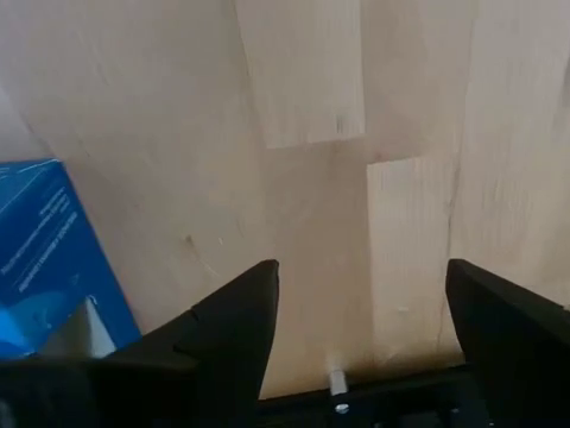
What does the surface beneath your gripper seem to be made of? It seems to be made of light-coloured wood.
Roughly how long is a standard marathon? About 42 kilometres
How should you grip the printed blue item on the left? Gently, so it isn't crushed.
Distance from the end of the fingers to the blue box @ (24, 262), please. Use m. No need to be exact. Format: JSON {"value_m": 0.13}
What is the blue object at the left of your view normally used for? It looks like a box, which is normally used for holding or packaging things.
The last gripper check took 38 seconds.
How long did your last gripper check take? 38 seconds
